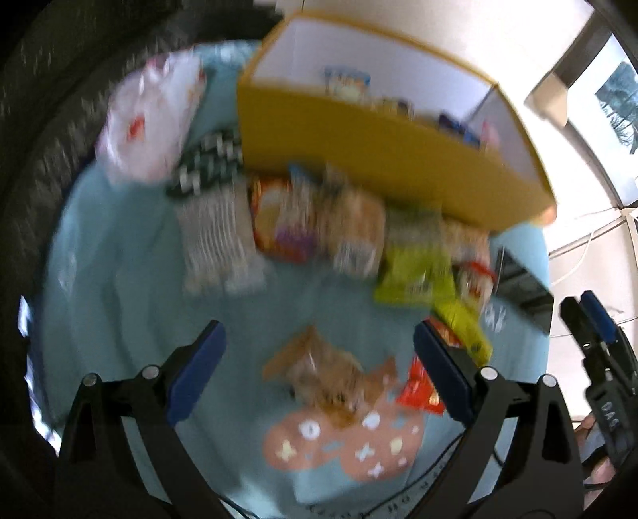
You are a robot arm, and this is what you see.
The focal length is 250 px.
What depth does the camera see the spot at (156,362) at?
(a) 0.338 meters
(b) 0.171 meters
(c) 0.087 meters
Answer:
(b) 0.171 meters
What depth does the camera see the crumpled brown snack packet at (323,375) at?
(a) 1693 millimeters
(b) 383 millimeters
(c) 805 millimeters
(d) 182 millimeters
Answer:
(d) 182 millimeters
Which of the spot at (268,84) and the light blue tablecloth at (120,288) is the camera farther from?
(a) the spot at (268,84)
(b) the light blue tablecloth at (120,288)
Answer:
(b) the light blue tablecloth at (120,288)
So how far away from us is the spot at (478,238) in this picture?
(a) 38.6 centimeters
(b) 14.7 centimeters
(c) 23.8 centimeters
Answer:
(c) 23.8 centimeters
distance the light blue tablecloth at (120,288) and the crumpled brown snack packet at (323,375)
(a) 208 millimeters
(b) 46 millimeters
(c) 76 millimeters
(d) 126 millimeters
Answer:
(a) 208 millimeters
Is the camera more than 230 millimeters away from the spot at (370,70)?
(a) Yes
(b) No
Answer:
(a) Yes
